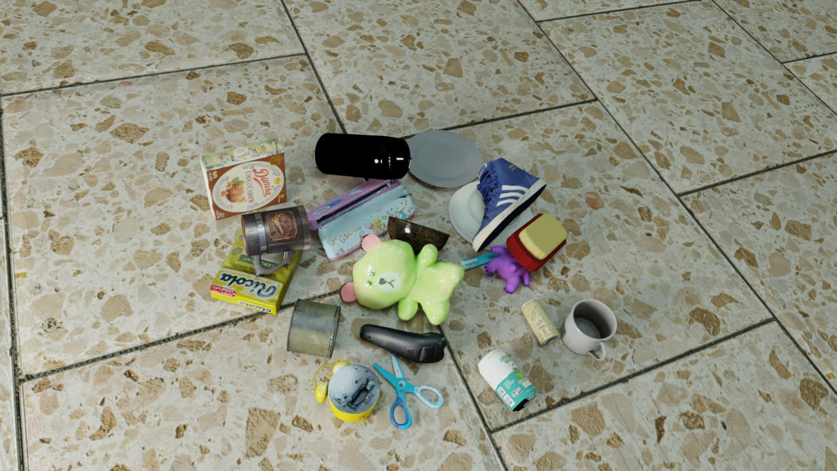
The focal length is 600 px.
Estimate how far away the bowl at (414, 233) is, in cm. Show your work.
Opposite edges: (387, 226), (445, 244)
True size parallel to the image plane ≈ 11.6 cm
Size in the image = √((445 - 387)² + (244 - 226)²) = 61 px
Distance = focal length × true size / size in the image = 600 × 11.6 / 61 = 114.1 cm
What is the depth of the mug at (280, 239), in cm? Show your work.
Opposite edges: (244, 245), (310, 236)
True size parallel to the image plane ≈ 11.7 cm
Size in the image = √((310 - 244)² + (245 - 236)²) = 67 px
Distance = focal length × true size / size in the image = 600 × 11.7 / 67 = 104.8 cm
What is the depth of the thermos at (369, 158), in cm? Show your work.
Opposite edges: (314, 152), (411, 158)
True size parallel to the image plane ≈ 19.2 cm
Size in the image = √((411 - 314)² + (158 - 152)²) = 97 px
Distance = focal length × true size / size in the image = 600 × 19.2 / 97 = 118.8 cm
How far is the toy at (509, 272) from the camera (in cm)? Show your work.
Opposite edges: (491, 247), (528, 286)
True size parallel to the image plane ≈ 10.3 cm
Size in the image = √((528 - 491)² + (286 - 247)²) = 54 px
Distance = focal length × true size / size in the image = 600 × 10.3 / 54 = 114.4 cm
